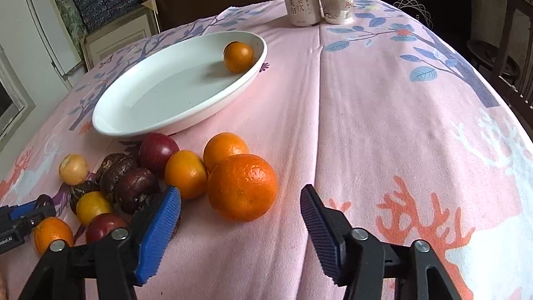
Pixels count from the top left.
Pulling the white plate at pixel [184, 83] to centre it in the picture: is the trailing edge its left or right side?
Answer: left
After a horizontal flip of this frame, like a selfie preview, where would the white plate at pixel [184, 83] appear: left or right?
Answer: right
